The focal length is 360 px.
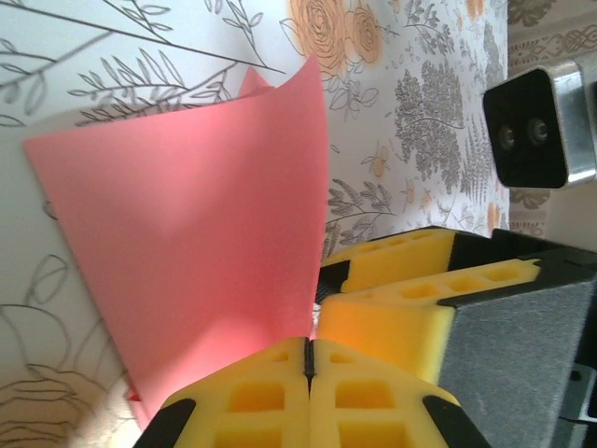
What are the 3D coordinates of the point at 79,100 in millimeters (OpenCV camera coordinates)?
(-50, -28, 81)

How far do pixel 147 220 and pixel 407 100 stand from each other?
0.619 ft

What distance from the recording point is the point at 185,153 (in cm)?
10.1

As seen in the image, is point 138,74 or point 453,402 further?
point 138,74

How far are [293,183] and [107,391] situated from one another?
8.2cm

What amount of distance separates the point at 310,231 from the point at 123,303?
0.07 meters

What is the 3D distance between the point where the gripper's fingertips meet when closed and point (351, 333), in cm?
1.5

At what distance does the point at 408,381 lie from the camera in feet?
0.22

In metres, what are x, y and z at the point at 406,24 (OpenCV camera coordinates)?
(0.065, -0.125, 0.226)

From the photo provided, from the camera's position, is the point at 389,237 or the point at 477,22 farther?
the point at 477,22

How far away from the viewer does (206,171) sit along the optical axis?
0.11 metres

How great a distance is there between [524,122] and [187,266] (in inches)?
4.93

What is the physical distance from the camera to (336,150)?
0.539 feet

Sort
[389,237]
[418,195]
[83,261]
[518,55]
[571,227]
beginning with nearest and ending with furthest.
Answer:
[83,261] → [571,227] → [389,237] → [418,195] → [518,55]

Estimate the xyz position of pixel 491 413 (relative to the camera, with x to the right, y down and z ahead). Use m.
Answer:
(0.048, 0.048, 0.091)

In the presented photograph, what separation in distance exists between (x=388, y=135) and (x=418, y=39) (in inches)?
3.44

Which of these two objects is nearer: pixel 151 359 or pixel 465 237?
pixel 151 359

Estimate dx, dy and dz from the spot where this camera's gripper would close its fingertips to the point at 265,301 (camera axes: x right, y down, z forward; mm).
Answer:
(-14, -9, 27)

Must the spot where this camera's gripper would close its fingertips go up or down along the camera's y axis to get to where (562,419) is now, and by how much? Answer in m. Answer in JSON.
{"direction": "down", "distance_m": 0.018}

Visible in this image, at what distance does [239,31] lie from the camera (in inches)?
4.64

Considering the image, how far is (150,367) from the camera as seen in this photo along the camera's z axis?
0.10 m

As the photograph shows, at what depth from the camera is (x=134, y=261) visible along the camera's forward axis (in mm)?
91

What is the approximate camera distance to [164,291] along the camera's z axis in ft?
0.32

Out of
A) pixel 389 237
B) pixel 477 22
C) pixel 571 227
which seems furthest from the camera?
pixel 477 22

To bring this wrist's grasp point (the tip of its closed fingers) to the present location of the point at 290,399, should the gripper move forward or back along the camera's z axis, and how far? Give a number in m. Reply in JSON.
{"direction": "back", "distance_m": 0.031}

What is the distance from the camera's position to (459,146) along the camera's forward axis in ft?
1.06

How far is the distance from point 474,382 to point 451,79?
0.916 ft
